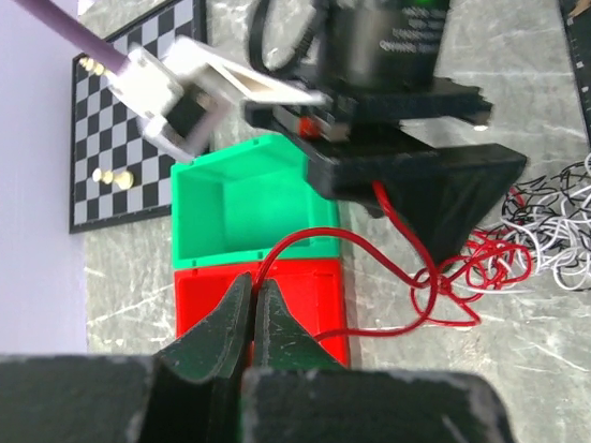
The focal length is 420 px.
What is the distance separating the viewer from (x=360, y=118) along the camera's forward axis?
172 millimetres

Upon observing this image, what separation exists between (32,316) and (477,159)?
665 mm

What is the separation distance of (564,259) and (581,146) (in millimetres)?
90

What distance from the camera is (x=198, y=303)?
1.558 feet

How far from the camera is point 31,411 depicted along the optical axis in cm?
3.0

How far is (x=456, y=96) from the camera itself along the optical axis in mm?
186

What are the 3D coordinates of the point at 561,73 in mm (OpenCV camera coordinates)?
(217, -121, 354)

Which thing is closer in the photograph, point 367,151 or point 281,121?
point 367,151

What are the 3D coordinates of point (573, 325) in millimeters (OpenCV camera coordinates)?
(217, 81, 332)

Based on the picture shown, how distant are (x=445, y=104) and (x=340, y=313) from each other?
26.1cm

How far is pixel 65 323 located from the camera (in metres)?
0.653

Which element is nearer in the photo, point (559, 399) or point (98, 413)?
point (98, 413)

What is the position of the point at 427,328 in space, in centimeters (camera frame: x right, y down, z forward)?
(12.2, 9.9, 38.9)

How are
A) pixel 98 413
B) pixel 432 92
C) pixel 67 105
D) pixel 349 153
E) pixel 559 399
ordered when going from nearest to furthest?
pixel 98 413 → pixel 349 153 → pixel 432 92 → pixel 559 399 → pixel 67 105

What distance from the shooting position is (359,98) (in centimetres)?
16.8

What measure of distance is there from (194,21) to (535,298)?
0.523 m

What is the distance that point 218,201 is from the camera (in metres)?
0.524

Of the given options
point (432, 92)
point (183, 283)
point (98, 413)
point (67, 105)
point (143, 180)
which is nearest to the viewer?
point (98, 413)

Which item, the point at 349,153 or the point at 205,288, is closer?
the point at 349,153

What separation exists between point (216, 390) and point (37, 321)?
2.301 feet

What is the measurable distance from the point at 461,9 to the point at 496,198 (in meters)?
0.276

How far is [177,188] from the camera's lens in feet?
1.552

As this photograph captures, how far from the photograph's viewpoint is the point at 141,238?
619 millimetres
